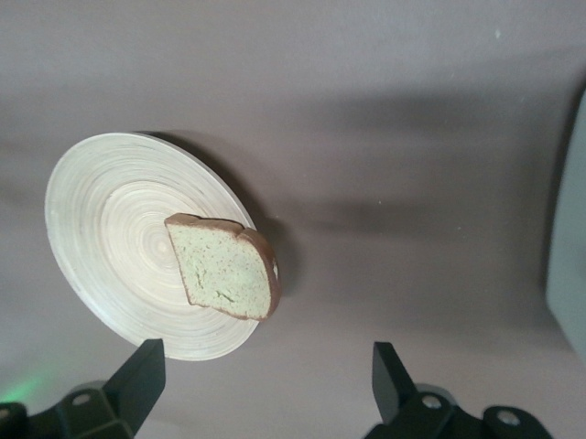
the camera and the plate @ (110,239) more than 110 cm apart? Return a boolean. false
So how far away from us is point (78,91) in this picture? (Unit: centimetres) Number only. 41.2
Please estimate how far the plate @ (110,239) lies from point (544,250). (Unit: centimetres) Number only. 49.7
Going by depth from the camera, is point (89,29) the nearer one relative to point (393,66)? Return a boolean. false
